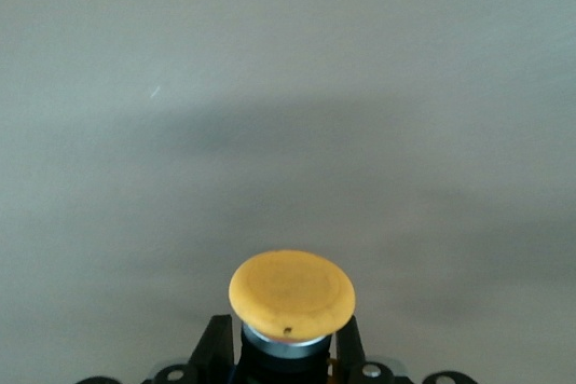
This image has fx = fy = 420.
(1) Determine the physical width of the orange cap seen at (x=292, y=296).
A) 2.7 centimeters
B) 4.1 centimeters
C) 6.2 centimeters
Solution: B
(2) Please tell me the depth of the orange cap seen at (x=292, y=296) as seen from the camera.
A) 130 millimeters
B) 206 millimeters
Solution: A
